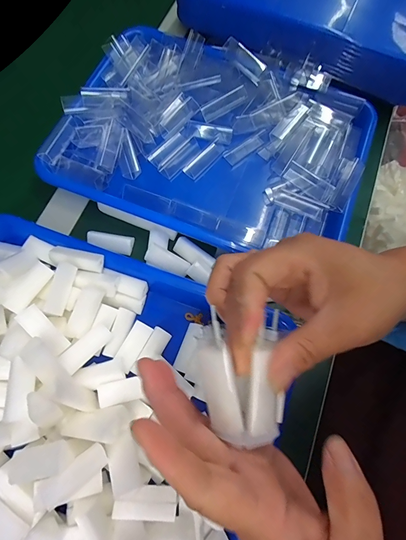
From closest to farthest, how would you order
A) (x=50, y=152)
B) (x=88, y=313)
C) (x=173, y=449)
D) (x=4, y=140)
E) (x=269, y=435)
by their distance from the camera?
(x=173, y=449) → (x=269, y=435) → (x=88, y=313) → (x=50, y=152) → (x=4, y=140)

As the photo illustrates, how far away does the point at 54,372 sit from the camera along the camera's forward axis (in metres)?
0.234

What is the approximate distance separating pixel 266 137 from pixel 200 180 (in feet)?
0.311

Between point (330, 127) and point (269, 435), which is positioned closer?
point (269, 435)

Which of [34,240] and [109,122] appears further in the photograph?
[109,122]

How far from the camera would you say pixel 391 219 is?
2.684 ft

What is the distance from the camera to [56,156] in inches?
13.16

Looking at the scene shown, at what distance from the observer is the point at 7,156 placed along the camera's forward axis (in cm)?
66.7

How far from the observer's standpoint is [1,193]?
69.4 centimetres

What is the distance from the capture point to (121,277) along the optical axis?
29.6 centimetres

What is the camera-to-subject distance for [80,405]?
0.813 feet

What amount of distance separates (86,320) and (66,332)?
0.019m

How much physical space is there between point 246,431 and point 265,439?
0.040ft

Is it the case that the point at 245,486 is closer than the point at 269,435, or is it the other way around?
the point at 245,486

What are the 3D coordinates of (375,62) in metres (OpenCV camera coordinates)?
(0.201, -0.241, 0.361)

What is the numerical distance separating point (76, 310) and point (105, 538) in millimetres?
166

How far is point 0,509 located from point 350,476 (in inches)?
9.21

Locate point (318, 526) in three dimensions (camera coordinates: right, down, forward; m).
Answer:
(0.053, 0.118, 0.143)

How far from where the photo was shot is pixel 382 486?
0.208m

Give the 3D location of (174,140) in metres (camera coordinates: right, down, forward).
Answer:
(-0.034, -0.157, 0.376)

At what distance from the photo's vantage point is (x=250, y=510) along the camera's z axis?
0.440 ft

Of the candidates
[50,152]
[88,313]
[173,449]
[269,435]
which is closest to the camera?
[173,449]

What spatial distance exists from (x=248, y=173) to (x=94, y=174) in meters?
0.176
